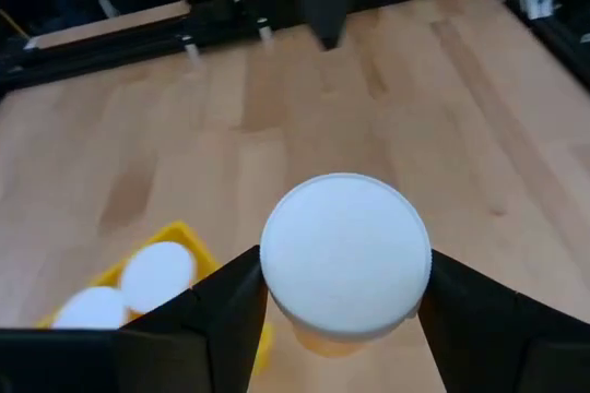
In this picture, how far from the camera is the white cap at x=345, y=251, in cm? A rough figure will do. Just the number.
9
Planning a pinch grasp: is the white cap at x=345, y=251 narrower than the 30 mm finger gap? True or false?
false
